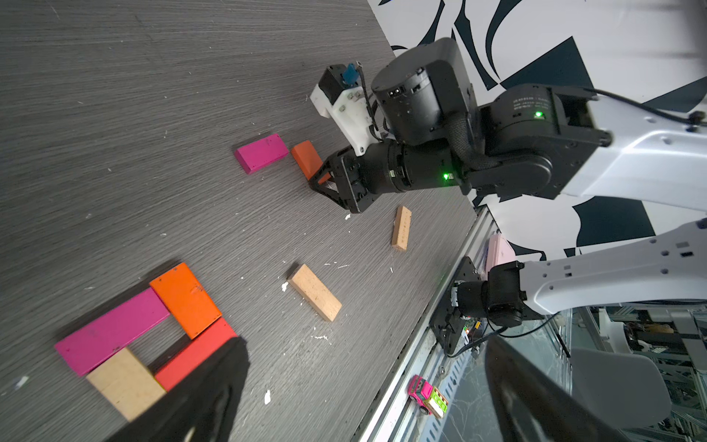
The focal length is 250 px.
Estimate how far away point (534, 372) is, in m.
0.074
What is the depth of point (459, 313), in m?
0.477
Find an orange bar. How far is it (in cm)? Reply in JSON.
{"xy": [305, 154], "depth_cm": 35.3}
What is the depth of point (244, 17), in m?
0.365
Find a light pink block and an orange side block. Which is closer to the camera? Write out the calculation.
Light pink block: pixel (92, 344), depth: about 18.5 cm
Orange side block: pixel (178, 287), depth: about 22.4 cm
Depths: 18.5 < 22.4
Closer to the camera: light pink block
